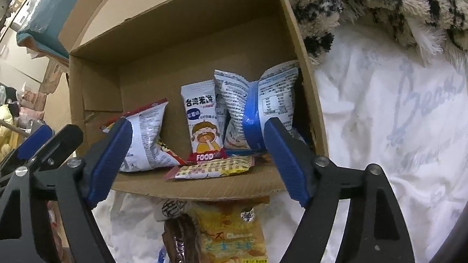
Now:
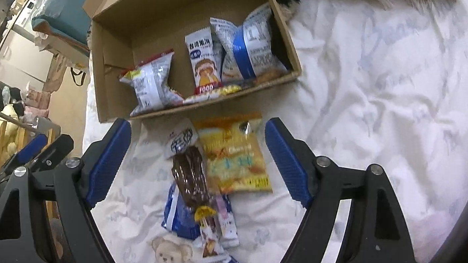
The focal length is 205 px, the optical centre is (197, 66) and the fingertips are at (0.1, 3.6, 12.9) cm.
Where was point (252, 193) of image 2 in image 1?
out of view
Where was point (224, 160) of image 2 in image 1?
[221, 243]
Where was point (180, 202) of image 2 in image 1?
out of view
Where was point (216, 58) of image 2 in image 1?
[219, 119]
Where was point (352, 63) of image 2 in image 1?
[381, 138]
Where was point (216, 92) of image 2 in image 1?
[217, 171]
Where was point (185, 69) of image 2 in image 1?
[181, 124]
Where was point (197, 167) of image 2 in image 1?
[190, 242]
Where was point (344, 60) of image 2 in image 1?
[374, 136]
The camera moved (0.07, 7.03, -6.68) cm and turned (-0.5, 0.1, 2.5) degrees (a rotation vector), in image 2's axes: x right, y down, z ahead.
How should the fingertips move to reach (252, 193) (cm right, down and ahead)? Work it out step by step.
Match in image 1: out of view, so can't triangulate
Estimated depth ≈ 21.1 cm
Right of the camera ≈ 6.7 cm
Down from the camera ≈ 15.7 cm
From the fingertips = (right, down, depth) − fingertips = (6.7, 15.7, 21.1) − (0.1, 3.6, 12.9) = (6.6, 12.1, 8.2) cm
Between the fingers? no
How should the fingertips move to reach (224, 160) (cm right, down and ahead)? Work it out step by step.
Match in image 1: (221, 243)
Lens distortion: too large to triangulate
Estimated depth ≈ 22.1 cm
Right of the camera ≈ 3.1 cm
Down from the camera ≈ 11.0 cm
From the fingertips = (right, down, depth) − fingertips = (3.1, 11.0, 22.1) − (0.1, 3.6, 12.9) = (3.0, 7.4, 9.2) cm
Between the fingers? no
